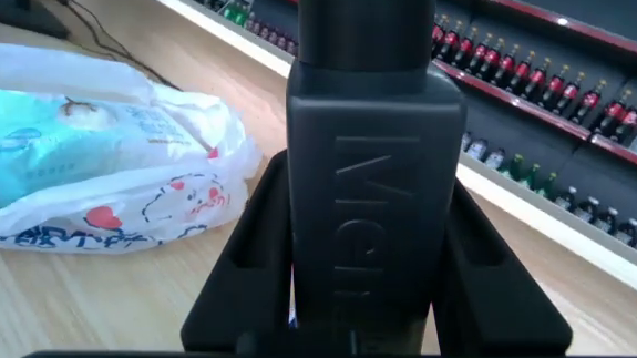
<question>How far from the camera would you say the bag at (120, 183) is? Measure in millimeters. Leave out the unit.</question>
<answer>255</answer>
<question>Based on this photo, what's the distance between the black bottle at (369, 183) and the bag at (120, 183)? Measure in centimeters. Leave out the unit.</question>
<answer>23.4</answer>
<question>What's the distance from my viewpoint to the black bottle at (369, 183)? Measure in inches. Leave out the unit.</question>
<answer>2.9</answer>
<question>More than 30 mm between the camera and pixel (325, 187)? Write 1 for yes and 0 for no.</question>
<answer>1</answer>
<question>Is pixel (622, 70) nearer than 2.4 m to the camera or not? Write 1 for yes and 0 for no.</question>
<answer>1</answer>
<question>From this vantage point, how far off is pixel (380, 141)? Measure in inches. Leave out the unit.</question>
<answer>2.7</answer>
